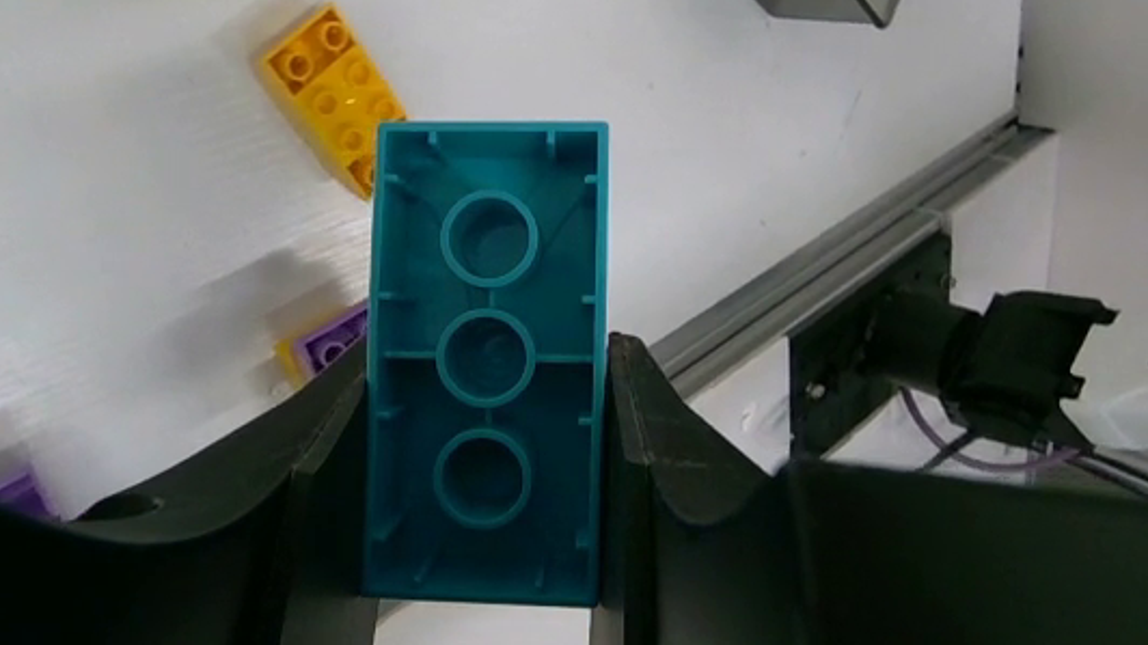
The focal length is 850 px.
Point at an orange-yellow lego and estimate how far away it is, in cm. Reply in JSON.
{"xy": [333, 98], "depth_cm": 28.4}
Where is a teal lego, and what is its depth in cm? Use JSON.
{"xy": [490, 361], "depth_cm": 12.0}
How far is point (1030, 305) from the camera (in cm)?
49.4
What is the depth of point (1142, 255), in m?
0.702
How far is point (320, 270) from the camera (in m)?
0.321
